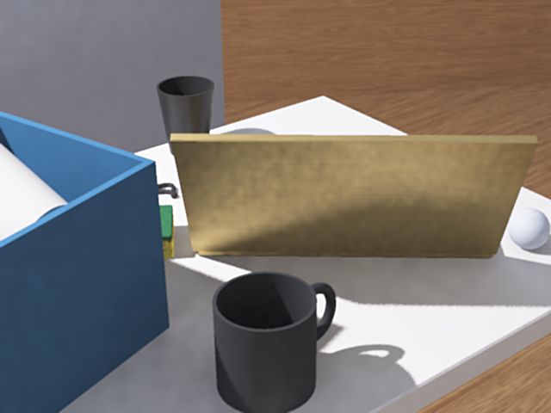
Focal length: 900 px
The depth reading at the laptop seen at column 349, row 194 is 82.9 centimetres.
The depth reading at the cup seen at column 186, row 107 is 109.1 centimetres.
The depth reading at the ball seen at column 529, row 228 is 91.3 centimetres.
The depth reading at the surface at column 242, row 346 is 69.0 centimetres.
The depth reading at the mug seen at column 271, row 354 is 69.0 centimetres.
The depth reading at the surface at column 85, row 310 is 71.9 centimetres.
